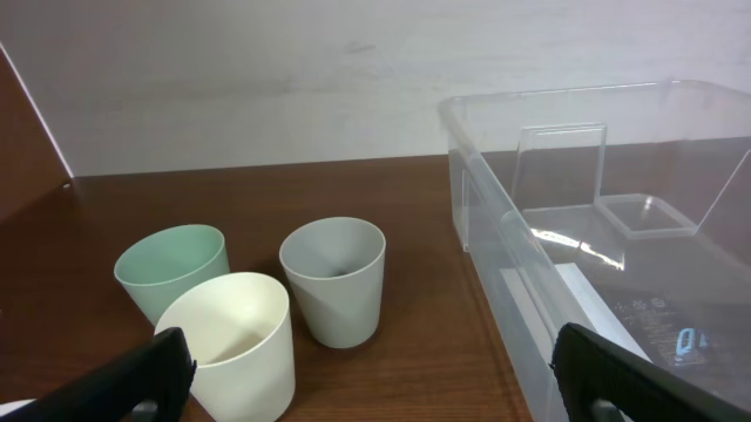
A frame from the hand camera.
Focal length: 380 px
<question>How far are the fingers' ends from the grey cup at pixel column 332, row 252, in cm? Format: JSON</question>
<answer>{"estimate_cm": 23.0}</answer>
<question>I need the approach-axis distance from the fingertips to the green cup at pixel column 178, row 258. Measure in cm. Format: JSON</question>
<answer>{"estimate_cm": 20.2}</answer>
<question>Checking alignment with the green cup at pixel column 178, row 258: does the arm go left or right? Format: JSON</question>
<answer>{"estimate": "left"}</answer>
